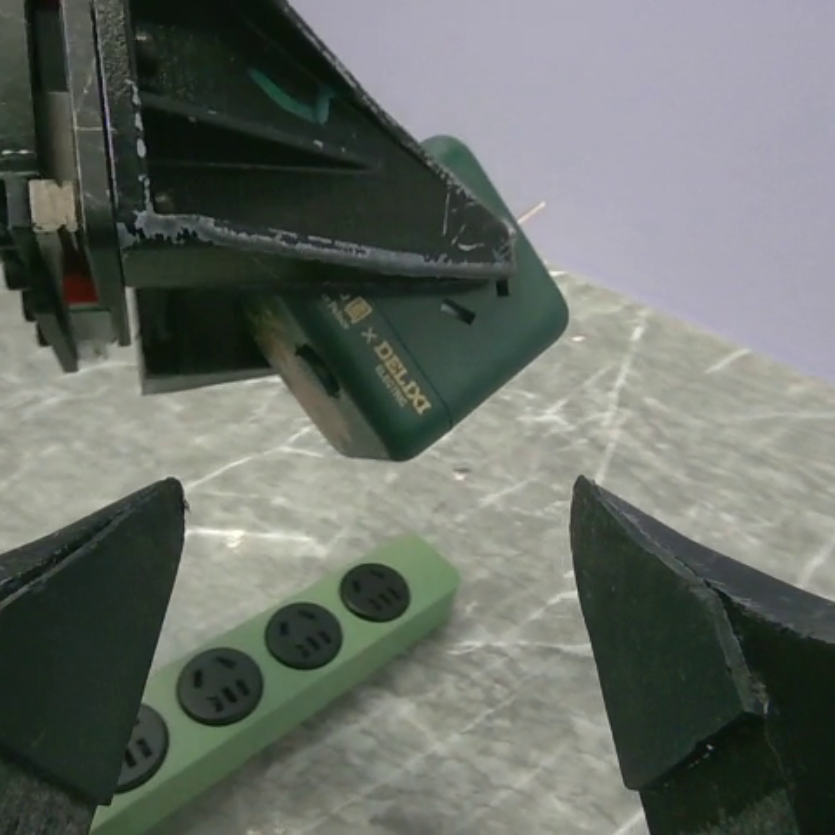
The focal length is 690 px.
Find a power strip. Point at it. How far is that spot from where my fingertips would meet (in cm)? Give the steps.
Where the fingertips would meet: at (370, 499), depth ≈ 14.9 cm
Power strip: at (230, 700), depth ≈ 29.2 cm
Forward = object depth − fingertip depth = 29.2 − 14.9 = 14.3 cm
Right of the fingertips ≈ -6.5 cm
Down from the fingertips ≈ 10.4 cm
Straight-line distance = √(forward² + right² + down²) = √(14.3² + (-6.5)² + 10.4²) = 18.8 cm
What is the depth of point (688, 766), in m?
0.087
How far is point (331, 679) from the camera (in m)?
0.316
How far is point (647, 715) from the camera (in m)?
0.101
